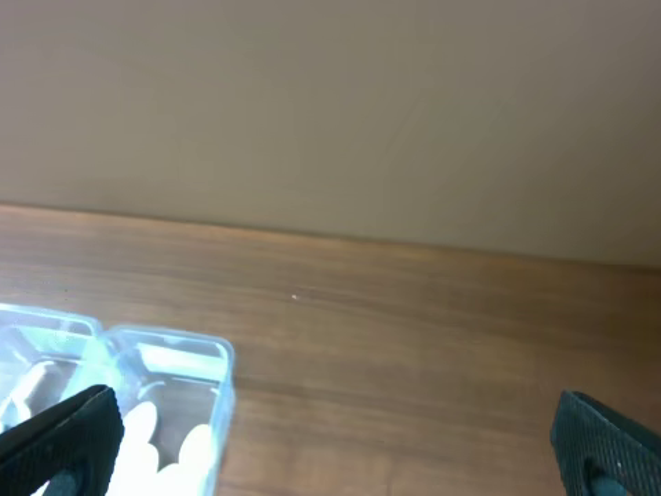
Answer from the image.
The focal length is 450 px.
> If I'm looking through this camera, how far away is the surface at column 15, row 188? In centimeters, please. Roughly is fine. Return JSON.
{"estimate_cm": 64}
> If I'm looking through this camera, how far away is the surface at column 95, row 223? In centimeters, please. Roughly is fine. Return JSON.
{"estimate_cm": 65}
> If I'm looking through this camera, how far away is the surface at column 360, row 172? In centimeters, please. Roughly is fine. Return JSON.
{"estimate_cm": 54}
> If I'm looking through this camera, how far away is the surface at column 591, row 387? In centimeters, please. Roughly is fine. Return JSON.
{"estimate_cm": 52}
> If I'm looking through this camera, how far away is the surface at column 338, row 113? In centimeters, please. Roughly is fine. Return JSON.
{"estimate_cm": 47}
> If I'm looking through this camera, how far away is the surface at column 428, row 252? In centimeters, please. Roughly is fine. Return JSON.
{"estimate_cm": 64}
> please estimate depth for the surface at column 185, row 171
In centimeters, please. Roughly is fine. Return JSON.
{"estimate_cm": 57}
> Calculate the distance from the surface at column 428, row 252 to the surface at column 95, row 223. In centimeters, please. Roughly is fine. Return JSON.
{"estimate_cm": 48}
